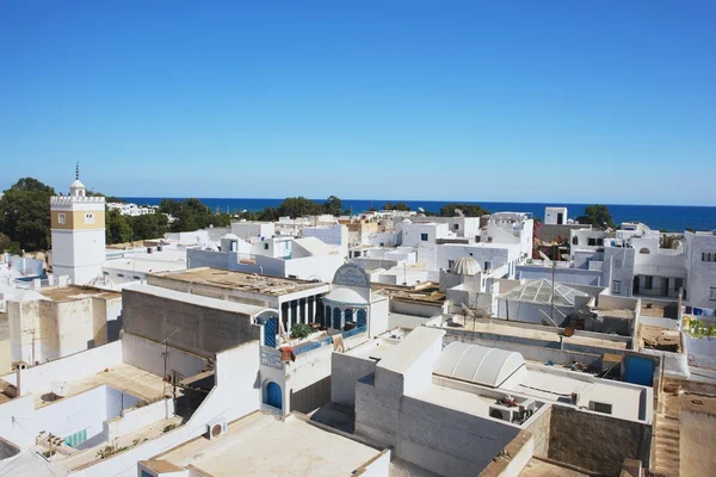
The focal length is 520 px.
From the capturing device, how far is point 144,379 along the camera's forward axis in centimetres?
2211

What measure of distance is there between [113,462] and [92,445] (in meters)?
4.52

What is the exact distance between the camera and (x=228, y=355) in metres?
17.3

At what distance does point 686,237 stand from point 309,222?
136ft

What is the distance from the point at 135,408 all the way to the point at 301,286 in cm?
831

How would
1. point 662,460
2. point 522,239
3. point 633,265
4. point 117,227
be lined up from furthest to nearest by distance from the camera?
point 117,227
point 522,239
point 633,265
point 662,460

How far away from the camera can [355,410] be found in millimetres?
14906

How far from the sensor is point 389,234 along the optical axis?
49.8 meters

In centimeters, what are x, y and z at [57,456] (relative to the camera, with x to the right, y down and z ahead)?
(-894, 649, 1563)

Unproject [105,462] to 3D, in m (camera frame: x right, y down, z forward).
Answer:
(-6.65, 5.90, 13.83)

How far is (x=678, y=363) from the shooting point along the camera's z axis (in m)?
18.4

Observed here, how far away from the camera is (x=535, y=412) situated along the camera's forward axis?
12422 millimetres

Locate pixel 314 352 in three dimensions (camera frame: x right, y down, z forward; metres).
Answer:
(-1.50, 3.92, 18.05)

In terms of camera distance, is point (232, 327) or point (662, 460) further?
point (232, 327)

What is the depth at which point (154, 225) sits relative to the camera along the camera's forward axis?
7150 centimetres

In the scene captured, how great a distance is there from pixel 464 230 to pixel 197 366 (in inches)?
1563

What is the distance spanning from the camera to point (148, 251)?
45219 mm

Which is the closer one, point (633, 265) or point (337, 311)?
point (337, 311)

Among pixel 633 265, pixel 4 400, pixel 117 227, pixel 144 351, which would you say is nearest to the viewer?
pixel 4 400

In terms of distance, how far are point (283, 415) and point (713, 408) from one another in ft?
40.8

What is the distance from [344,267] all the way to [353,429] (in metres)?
7.77

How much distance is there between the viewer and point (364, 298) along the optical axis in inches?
823
